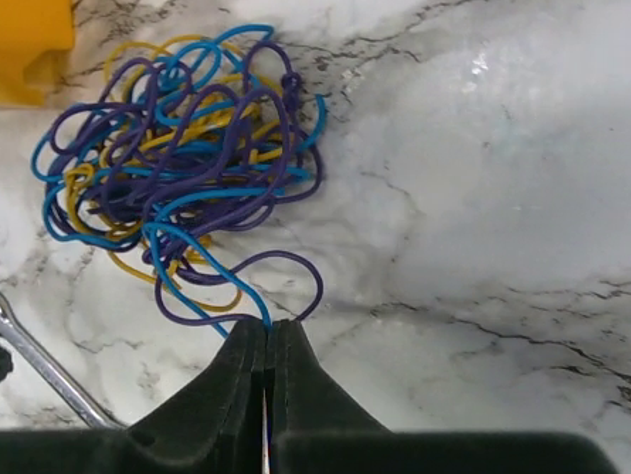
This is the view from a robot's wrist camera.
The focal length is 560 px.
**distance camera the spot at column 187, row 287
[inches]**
around 8.5 inches

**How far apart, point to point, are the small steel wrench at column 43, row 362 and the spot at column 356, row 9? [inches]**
around 9.3 inches

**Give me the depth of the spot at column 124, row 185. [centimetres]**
around 17.1 centimetres

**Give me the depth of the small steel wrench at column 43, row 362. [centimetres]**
around 28.4 centimetres

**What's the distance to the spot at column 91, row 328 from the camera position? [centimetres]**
around 26.0 centimetres

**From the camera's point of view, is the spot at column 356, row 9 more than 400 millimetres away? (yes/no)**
no

